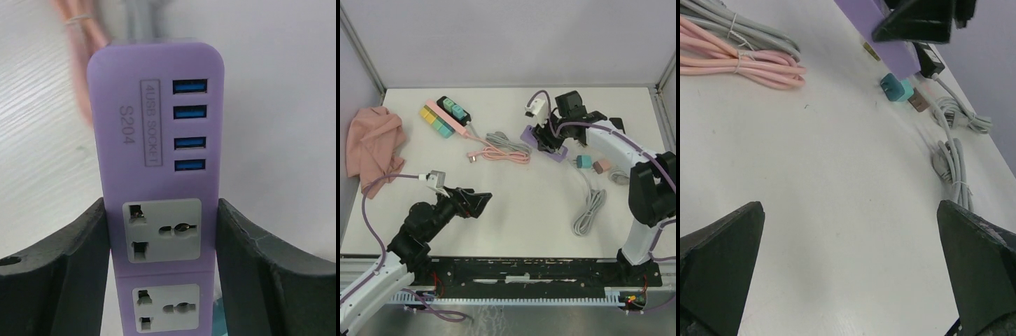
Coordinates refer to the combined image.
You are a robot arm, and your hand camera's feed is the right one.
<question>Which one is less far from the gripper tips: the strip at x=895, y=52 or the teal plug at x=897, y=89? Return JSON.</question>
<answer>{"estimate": "strip"}</answer>
